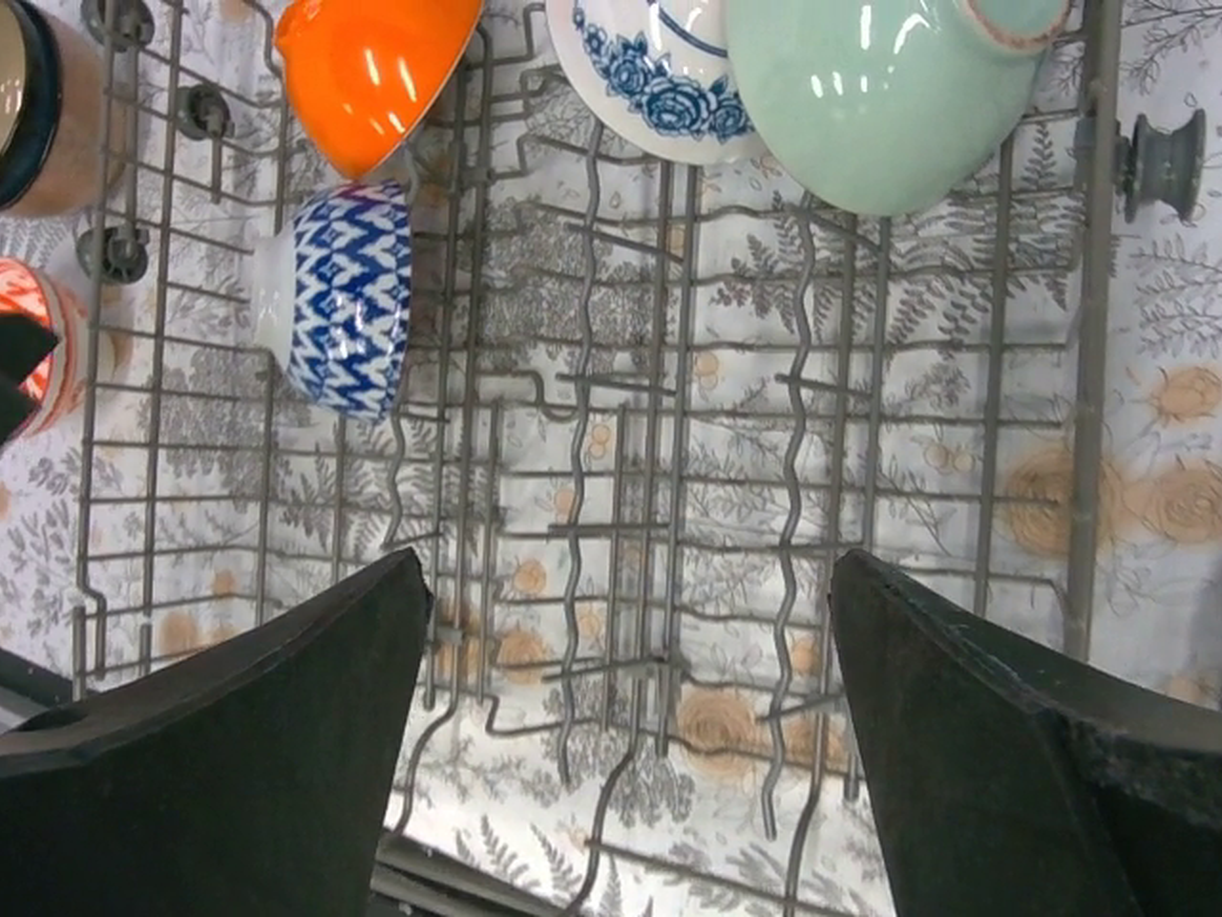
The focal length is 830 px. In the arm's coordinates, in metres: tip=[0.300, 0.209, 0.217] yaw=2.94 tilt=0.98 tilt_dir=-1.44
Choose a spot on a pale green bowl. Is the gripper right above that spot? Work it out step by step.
Pale green bowl: at (883, 85)
Spot straight below the gripper: (856, 524)
Error right in the picture ≈ 0.027 m
Error up in the picture ≈ 0.136 m
Picture right, in the arm's axes = (cos(yaw), sin(yaw)) = (cos(2.94), sin(2.94)) = (-0.980, 0.200)
Picture up, in the arm's axes = (-sin(yaw), cos(yaw)) = (-0.200, -0.980)
Move = error right × picture right + error up × picture up = 0.027 × (-0.980, 0.200) + 0.136 × (-0.200, -0.980) = (-0.054, -0.128) m
Goal = tip + move = (0.300, 0.209) + (-0.054, -0.128) = (0.246, 0.081) m
Distance to move = √((-0.054)² + (-0.128)²) = 0.139 m
Lined up (within 0.02 m)? 0.139 ≥ 0.02, so no
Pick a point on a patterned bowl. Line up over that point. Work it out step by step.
Patterned bowl: at (333, 266)
Spot straight below the gripper: (856, 524)
Error right in the picture ≈ -0.193 m
Error up in the picture ≈ 0.107 m
Picture right, in the arm's axes = (cos(yaw), sin(yaw)) = (cos(2.94), sin(2.94)) = (-0.980, 0.200)
Picture up, in the arm's axes = (-sin(yaw), cos(yaw)) = (-0.200, -0.980)
Move = error right × picture right + error up × picture up = -0.193 × (-0.980, 0.200) + 0.107 × (-0.200, -0.980) = (0.168, -0.143) m
Goal = tip + move = (0.300, 0.209) + (0.168, -0.143) = (0.468, 0.066) m
Distance to move = √(0.168² + (-0.143)²) = 0.221 m
Lined up to begin with (within 0.02 m)? 0.221 ≥ 0.02, so no
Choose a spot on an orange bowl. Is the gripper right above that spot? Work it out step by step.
Orange bowl: at (371, 56)
Spot straight below the gripper: (856, 524)
Error right in the picture ≈ -0.185 m
Error up in the picture ≈ 0.199 m
Picture right, in the arm's axes = (cos(yaw), sin(yaw)) = (cos(2.94), sin(2.94)) = (-0.980, 0.200)
Picture up, in the arm's axes = (-sin(yaw), cos(yaw)) = (-0.200, -0.980)
Move = error right × picture right + error up × picture up = -0.185 × (-0.980, 0.200) + 0.199 × (-0.200, -0.980) = (0.141, -0.232) m
Goal = tip + move = (0.300, 0.209) + (0.141, -0.232) = (0.441, -0.023) m
Distance to move = √(0.141² + (-0.232)²) = 0.271 m
Lined up (within 0.02 m)? 0.271 ≥ 0.02, so no
